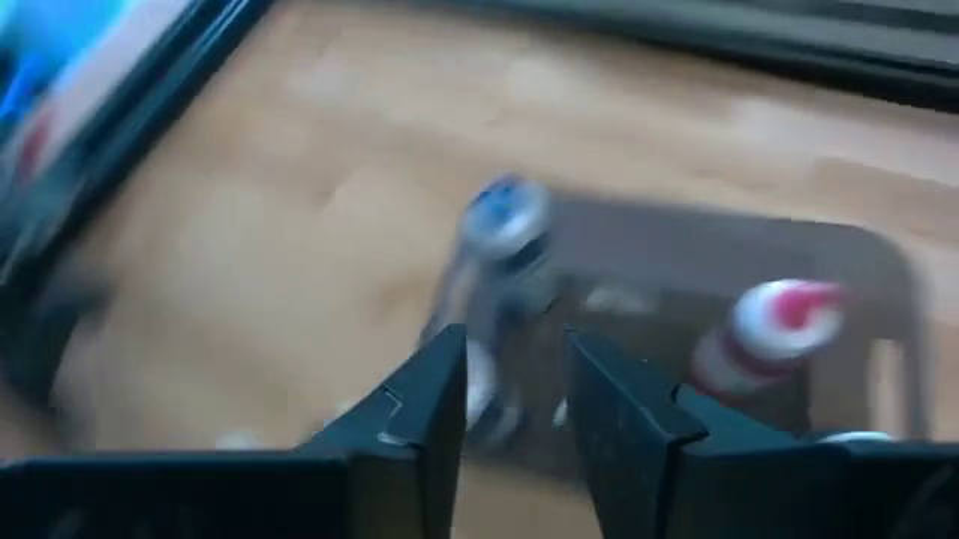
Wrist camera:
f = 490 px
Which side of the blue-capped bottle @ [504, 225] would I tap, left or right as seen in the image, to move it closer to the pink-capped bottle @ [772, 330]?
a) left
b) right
a) left
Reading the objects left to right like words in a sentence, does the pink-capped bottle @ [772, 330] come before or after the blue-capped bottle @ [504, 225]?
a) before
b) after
b) after
